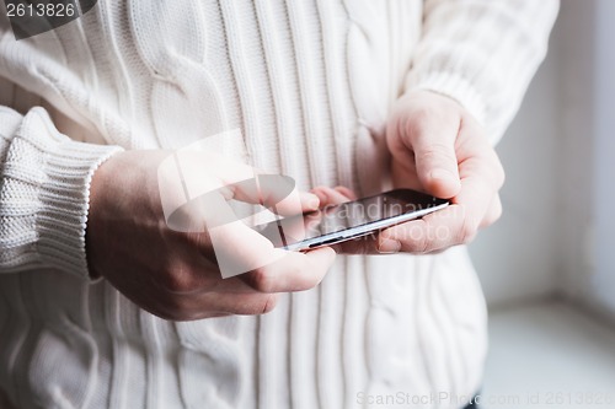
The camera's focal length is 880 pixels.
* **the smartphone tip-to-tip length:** 11.3 centimeters.
